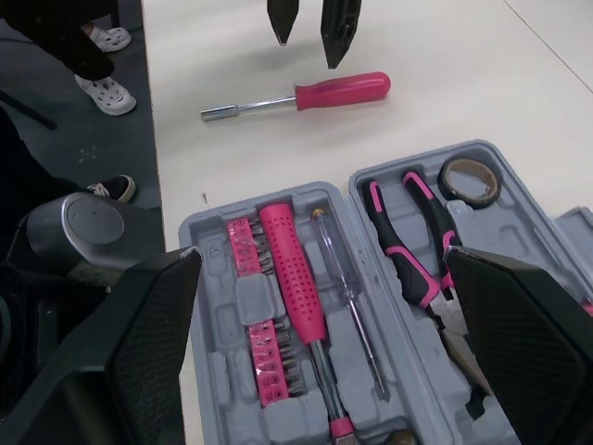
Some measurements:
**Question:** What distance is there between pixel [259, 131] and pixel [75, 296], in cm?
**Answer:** 21.9 centimetres

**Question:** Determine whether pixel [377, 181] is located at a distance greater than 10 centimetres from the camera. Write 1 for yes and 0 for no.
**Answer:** 1

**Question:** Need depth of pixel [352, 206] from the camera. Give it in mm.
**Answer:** 262 millimetres

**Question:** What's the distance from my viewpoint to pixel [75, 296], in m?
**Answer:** 0.316 metres

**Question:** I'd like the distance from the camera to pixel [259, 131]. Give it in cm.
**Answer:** 32.9 centimetres

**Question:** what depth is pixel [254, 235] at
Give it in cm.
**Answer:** 26.7 centimetres

